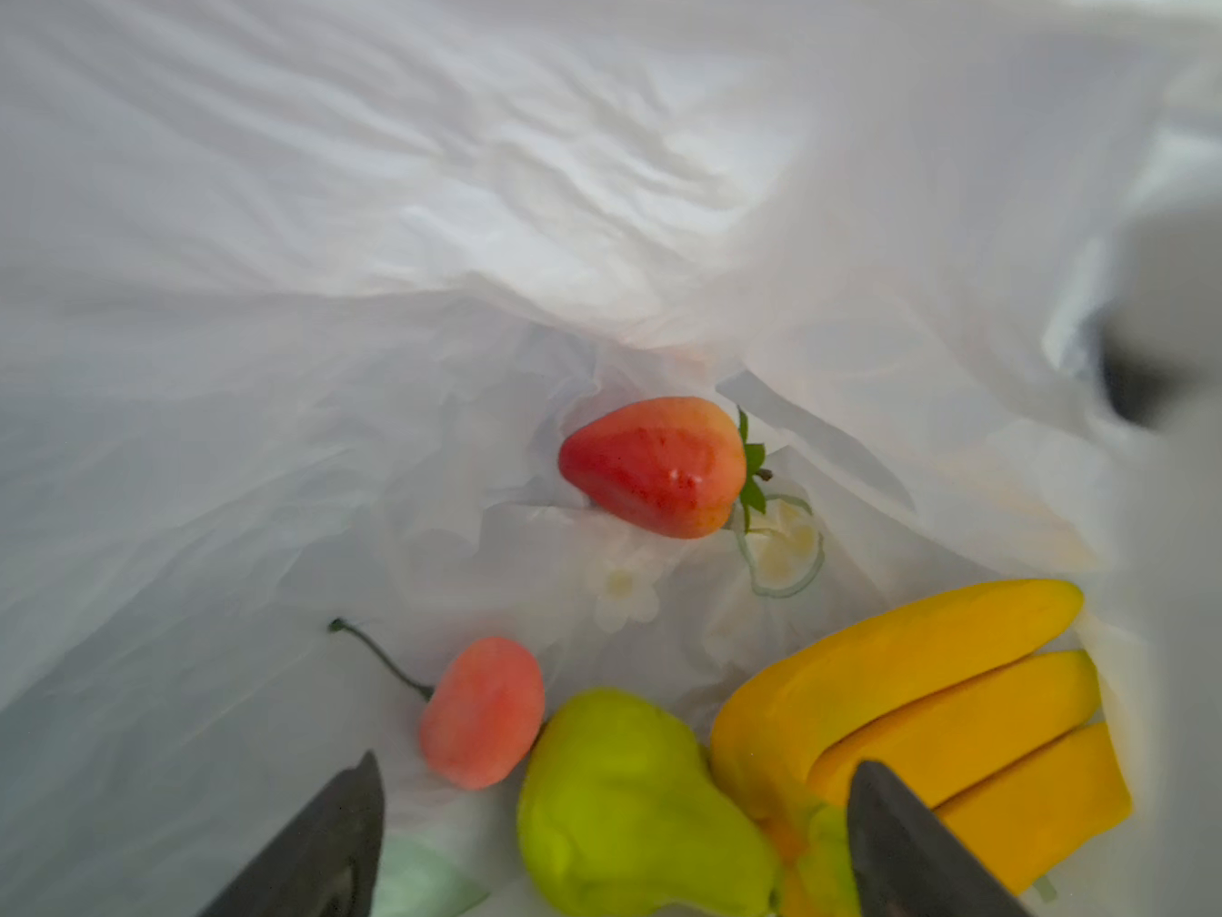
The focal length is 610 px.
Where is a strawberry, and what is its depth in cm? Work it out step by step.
Location: (650, 466)
Endpoints: (588, 424), (738, 495)
Size in the image = √((738 - 588)² + (495 - 424)²) = 166 px
Actual size ≈ 6.6 cm
Distance = focal length × actual size / size in the image = 610 × 6.6 / 166 = 24.3 cm
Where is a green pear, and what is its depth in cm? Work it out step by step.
Location: (632, 816)
Endpoints: (519, 800), (740, 809)
Size in the image = √((740 - 519)² + (809 - 800)²) = 221 px
Actual size ≈ 7.0 cm
Distance = focal length × actual size / size in the image = 610 × 7.0 / 221 = 19.3 cm
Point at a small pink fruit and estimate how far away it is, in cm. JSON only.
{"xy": [482, 711], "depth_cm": 19.9}
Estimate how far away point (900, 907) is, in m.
0.078
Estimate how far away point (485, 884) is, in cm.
20.3
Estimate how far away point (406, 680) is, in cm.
23.0
